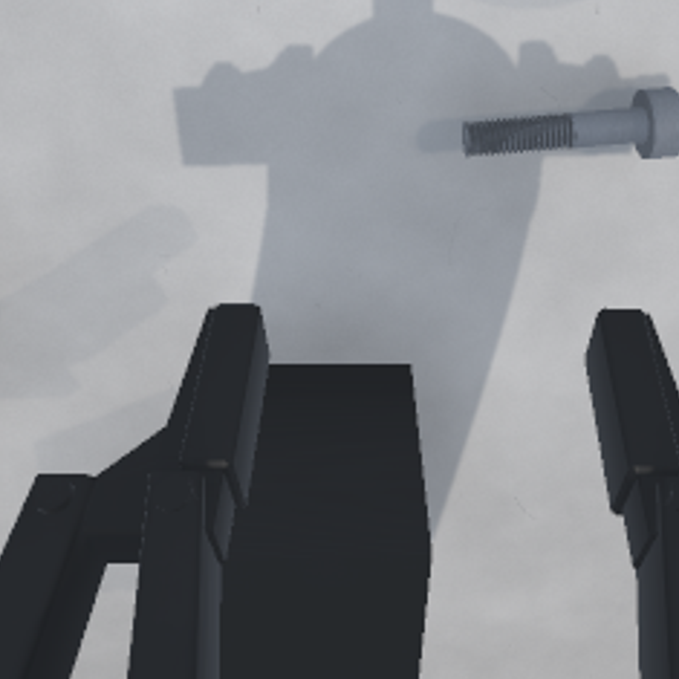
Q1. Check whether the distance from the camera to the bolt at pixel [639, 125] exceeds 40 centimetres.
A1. No

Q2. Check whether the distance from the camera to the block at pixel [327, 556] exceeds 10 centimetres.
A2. Yes

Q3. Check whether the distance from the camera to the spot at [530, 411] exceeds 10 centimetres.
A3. Yes

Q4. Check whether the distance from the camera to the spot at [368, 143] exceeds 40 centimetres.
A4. No

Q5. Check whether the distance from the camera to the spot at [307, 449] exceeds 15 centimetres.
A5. Yes

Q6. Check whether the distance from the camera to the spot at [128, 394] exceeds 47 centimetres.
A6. No

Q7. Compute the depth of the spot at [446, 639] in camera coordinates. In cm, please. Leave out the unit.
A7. 35.1

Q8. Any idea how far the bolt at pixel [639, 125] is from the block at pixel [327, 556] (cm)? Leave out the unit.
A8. 13.3

